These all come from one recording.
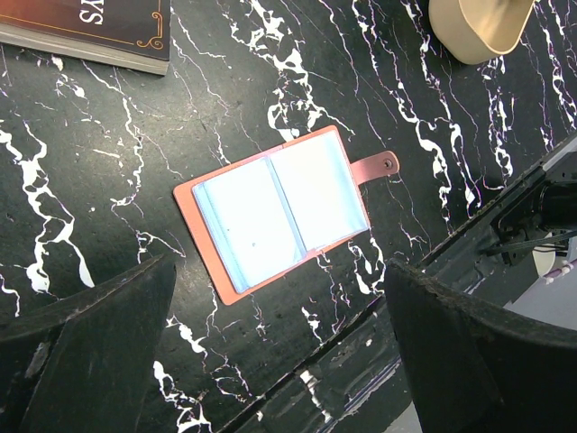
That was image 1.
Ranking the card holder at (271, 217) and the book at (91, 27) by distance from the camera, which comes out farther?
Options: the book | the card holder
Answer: the card holder
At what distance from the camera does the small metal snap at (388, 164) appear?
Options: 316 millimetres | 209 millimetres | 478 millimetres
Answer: 316 millimetres
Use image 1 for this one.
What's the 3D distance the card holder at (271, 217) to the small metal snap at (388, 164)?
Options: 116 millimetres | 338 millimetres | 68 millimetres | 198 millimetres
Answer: 116 millimetres
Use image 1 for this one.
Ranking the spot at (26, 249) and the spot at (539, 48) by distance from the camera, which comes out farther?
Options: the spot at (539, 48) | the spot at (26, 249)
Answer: the spot at (539, 48)
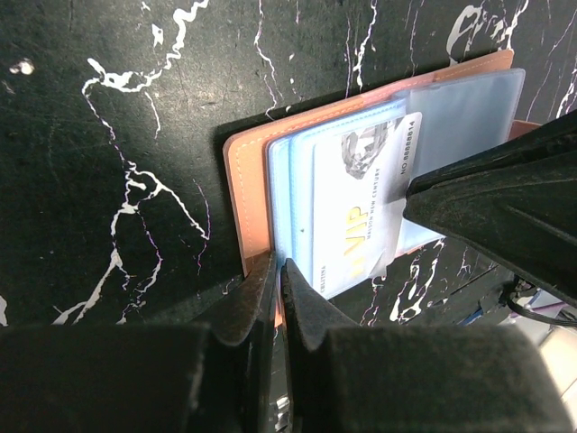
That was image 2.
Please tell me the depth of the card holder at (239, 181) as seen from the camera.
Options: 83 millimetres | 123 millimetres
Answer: 123 millimetres
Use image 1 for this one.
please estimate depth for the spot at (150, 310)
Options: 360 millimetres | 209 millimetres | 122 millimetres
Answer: 122 millimetres
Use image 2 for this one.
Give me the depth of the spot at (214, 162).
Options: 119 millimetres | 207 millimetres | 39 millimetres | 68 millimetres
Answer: 119 millimetres
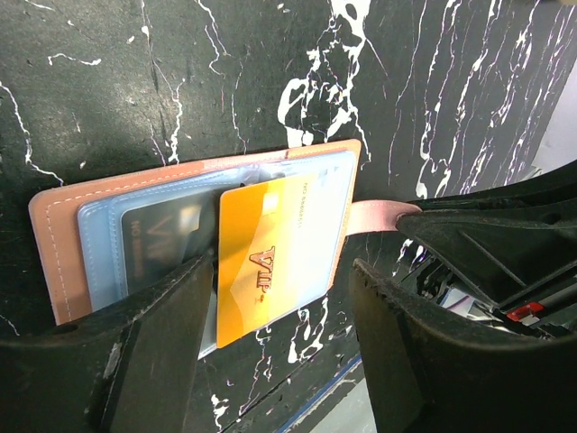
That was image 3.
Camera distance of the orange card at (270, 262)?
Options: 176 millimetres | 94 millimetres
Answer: 176 millimetres
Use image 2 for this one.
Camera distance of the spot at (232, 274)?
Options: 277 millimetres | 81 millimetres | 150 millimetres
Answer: 150 millimetres
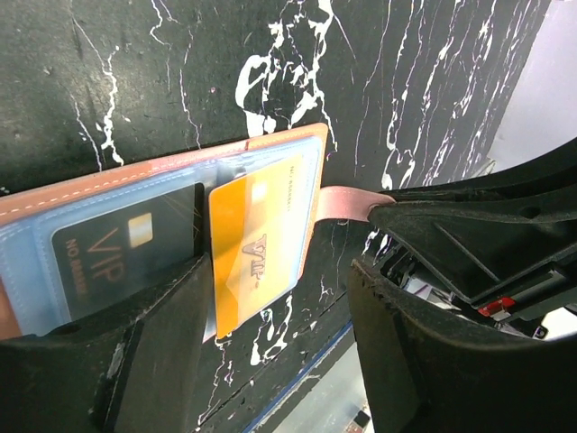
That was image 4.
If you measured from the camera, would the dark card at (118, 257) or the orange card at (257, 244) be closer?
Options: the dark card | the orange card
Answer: the dark card
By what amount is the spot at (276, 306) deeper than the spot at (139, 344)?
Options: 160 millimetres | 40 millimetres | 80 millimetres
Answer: 160 millimetres
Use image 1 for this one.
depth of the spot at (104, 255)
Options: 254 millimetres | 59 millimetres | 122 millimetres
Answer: 254 millimetres
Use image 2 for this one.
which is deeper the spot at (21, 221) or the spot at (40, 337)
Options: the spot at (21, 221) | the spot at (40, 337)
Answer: the spot at (21, 221)
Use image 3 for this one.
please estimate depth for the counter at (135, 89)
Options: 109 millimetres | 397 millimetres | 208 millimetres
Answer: 109 millimetres
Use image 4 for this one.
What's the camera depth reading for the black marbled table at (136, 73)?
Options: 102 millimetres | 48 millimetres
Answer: 102 millimetres
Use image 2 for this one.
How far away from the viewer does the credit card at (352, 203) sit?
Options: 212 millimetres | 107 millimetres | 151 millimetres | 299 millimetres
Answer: 151 millimetres
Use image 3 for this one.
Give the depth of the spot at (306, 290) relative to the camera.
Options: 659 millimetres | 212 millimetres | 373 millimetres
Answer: 212 millimetres
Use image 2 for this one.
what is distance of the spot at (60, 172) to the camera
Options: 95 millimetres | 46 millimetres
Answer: 95 millimetres
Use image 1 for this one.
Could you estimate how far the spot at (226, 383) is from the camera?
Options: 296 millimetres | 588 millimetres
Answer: 296 millimetres
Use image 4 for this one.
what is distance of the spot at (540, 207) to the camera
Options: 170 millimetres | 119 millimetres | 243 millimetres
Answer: 170 millimetres
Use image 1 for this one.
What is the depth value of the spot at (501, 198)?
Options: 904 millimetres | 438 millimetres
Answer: 438 millimetres
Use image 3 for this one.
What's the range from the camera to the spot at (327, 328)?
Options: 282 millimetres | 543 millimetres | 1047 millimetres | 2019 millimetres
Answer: 282 millimetres
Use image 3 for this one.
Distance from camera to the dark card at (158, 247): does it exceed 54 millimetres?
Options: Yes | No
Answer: Yes
